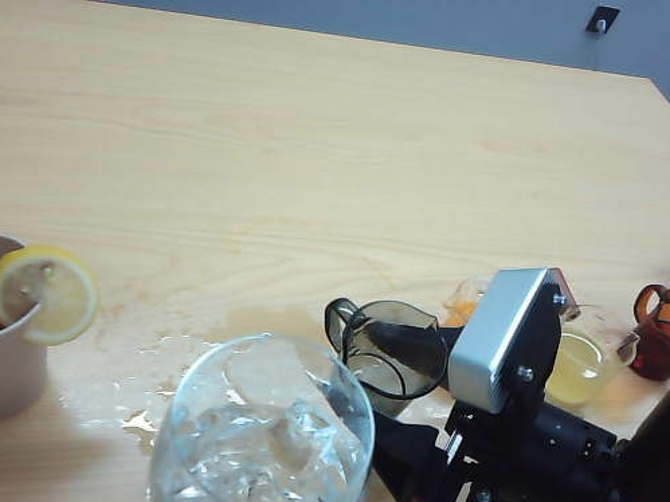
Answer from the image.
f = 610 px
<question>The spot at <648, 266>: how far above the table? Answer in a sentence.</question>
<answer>It's 0.0 cm up.</answer>
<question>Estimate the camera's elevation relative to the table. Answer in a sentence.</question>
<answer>The camera is at 36.6 cm.</answer>
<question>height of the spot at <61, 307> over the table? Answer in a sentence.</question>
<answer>Its height is 9.0 cm.</answer>
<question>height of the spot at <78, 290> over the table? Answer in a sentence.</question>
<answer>Its height is 9.4 cm.</answer>
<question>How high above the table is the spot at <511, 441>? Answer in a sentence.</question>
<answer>Its height is 12.7 cm.</answer>
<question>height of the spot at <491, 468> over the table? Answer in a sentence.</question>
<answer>It's 10.9 cm up.</answer>
